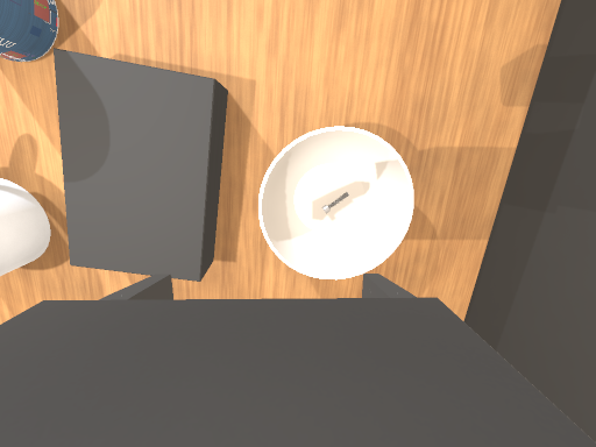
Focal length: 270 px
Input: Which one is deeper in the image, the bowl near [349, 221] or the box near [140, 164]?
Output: the bowl
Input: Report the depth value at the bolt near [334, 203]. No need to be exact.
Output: about 26 cm
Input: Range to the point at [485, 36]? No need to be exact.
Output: about 23 cm
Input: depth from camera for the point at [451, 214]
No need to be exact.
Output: about 27 cm
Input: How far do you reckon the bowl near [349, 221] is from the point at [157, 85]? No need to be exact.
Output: about 20 cm
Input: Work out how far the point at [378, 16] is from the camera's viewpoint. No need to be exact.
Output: about 22 cm
